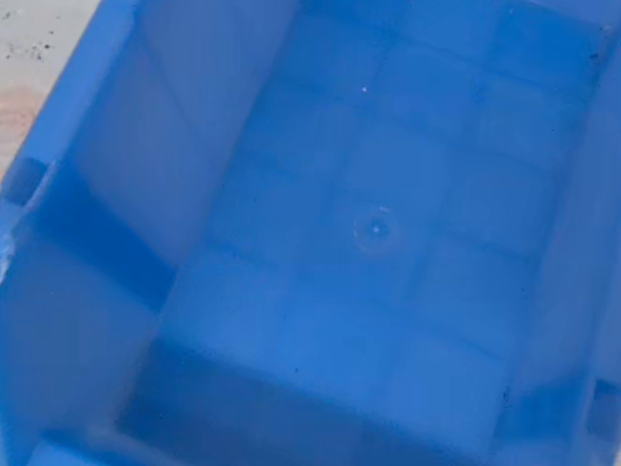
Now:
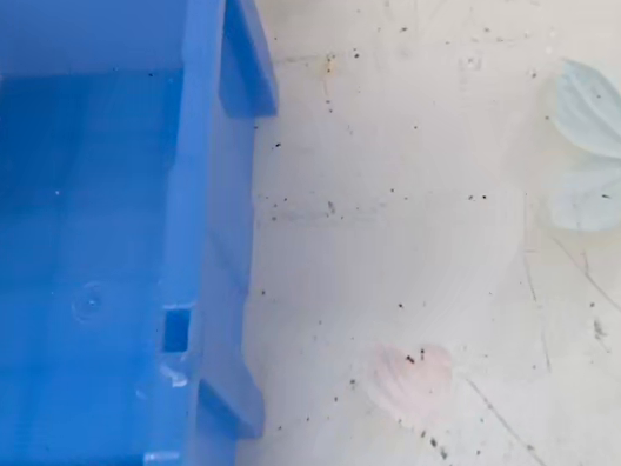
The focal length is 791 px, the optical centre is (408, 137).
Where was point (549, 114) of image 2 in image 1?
out of view
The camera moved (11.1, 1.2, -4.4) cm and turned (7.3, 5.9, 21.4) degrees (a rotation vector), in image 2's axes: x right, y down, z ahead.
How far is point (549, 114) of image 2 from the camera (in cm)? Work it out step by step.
Match in image 1: out of view, so can't triangulate
Estimated depth ≈ 37.1 cm
